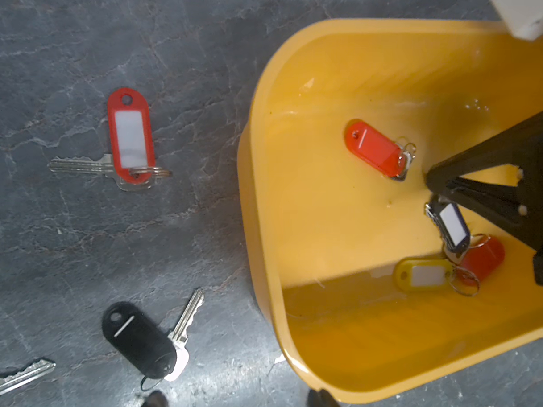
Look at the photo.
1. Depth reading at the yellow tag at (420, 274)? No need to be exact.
about 22 centimetres
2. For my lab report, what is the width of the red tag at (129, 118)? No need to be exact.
about 2 centimetres
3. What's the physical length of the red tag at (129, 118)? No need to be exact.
about 5 centimetres
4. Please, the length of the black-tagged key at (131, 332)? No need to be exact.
about 5 centimetres
